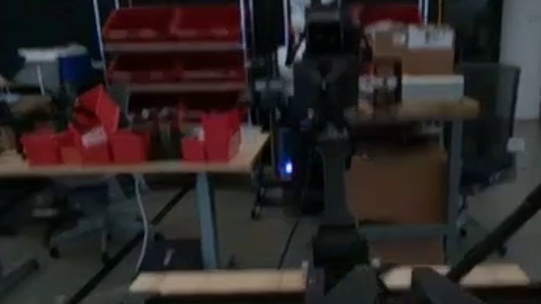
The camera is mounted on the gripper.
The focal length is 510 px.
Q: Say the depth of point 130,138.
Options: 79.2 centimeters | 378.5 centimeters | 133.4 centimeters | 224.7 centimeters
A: 224.7 centimeters
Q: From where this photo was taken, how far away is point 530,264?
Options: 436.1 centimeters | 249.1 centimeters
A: 249.1 centimeters
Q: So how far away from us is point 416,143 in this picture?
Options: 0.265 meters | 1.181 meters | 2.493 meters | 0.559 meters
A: 2.493 meters
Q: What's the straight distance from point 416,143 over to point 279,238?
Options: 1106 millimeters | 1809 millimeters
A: 1106 millimeters
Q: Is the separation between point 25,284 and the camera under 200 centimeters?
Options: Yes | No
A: No
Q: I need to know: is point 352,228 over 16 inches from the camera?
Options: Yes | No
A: Yes
